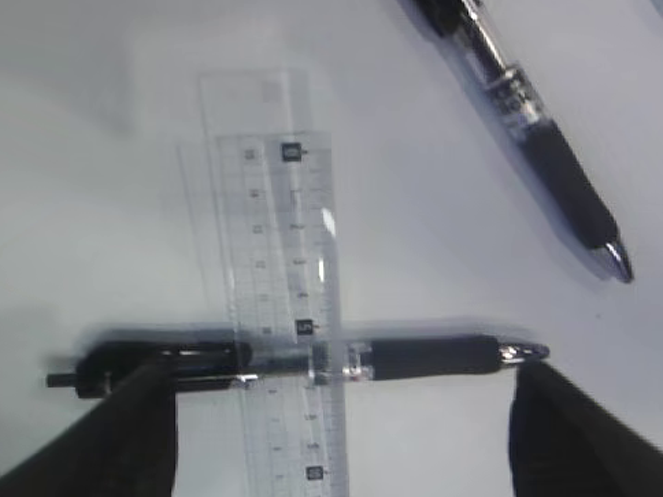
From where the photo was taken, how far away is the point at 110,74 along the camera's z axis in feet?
0.59

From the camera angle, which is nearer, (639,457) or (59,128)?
(639,457)

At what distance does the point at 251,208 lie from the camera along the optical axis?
19.3 cm

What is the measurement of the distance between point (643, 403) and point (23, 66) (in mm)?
210

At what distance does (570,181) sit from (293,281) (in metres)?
0.08

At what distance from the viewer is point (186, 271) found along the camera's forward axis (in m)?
0.20

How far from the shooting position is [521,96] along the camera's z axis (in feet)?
0.59

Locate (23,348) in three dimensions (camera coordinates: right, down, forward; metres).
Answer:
(-0.090, 0.029, 0.199)

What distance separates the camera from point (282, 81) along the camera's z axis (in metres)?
0.18

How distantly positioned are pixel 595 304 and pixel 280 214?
10.1 centimetres

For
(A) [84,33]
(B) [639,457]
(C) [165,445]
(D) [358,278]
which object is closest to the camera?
(B) [639,457]

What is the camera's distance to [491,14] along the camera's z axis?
184 millimetres

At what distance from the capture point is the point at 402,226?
198 millimetres

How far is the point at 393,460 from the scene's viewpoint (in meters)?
0.22

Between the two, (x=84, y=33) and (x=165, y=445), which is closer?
(x=165, y=445)

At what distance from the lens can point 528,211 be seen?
200mm

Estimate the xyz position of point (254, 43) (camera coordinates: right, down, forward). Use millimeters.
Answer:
(-21, -56, 182)

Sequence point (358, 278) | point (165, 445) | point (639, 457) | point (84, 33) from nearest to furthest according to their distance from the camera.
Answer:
1. point (639, 457)
2. point (165, 445)
3. point (84, 33)
4. point (358, 278)

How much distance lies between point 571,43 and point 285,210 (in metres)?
0.09

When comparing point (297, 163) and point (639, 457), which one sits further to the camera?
point (297, 163)

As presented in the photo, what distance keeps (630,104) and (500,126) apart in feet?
0.12

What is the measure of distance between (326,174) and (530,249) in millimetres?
66

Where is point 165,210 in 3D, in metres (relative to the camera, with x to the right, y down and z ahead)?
(-0.047, -0.011, 0.191)
